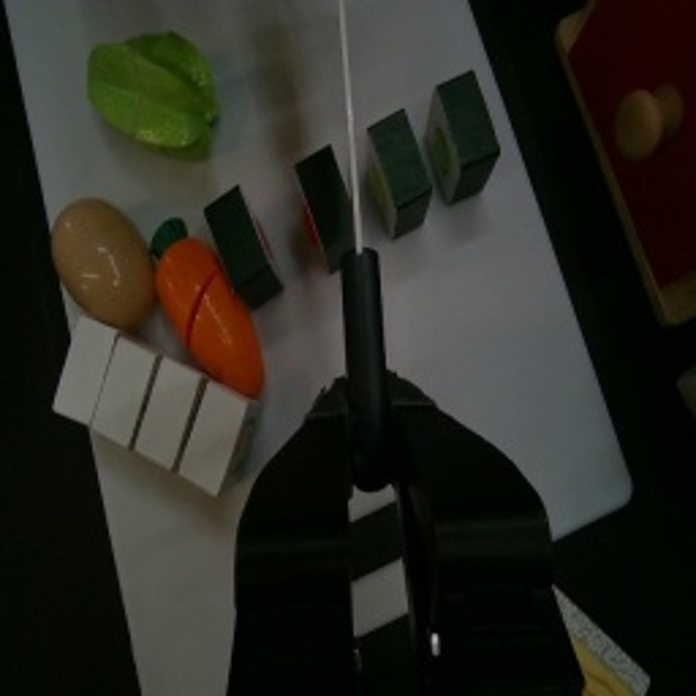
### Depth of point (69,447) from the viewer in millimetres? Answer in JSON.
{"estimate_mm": 242}

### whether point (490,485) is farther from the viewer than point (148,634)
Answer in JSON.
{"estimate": false}

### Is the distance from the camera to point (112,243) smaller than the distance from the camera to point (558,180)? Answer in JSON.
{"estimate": true}

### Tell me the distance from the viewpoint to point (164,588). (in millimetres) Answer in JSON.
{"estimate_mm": 229}

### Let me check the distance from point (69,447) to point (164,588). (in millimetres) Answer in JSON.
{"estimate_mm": 83}

